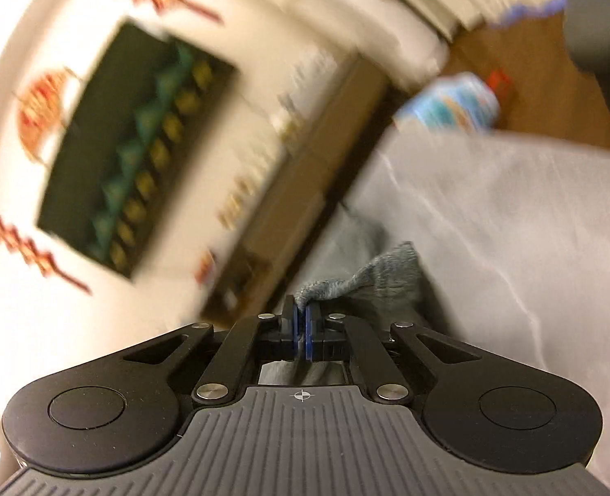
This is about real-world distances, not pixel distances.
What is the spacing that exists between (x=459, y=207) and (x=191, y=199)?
1.616 metres

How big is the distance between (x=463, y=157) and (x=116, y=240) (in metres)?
1.770

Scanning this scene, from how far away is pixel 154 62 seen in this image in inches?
49.26

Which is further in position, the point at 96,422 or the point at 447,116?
the point at 447,116

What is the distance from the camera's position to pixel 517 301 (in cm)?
18.3

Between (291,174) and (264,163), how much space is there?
187mm

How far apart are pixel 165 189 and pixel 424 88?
1.498 m

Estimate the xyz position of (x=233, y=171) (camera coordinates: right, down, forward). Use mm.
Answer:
(-405, -431, 1668)

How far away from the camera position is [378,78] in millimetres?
1332

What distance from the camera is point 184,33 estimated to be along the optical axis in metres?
1.306

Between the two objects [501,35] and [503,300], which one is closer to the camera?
[503,300]

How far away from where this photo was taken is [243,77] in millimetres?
1494

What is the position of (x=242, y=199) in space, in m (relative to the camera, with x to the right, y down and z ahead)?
(-0.320, -0.246, 1.539)

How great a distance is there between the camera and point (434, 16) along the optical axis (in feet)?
3.834

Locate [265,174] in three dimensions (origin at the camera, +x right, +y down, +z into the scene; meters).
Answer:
(-0.184, -0.344, 1.403)

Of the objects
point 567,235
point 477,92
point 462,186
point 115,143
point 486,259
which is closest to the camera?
point 567,235

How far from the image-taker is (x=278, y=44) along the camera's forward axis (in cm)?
146.9

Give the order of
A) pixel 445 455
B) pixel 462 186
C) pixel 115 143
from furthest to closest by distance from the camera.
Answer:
pixel 115 143, pixel 462 186, pixel 445 455

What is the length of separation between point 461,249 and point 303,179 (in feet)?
4.018

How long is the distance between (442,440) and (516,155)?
28.5cm

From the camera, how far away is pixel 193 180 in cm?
162.6

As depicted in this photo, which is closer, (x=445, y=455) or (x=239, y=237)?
(x=445, y=455)

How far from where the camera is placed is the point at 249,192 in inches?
58.66
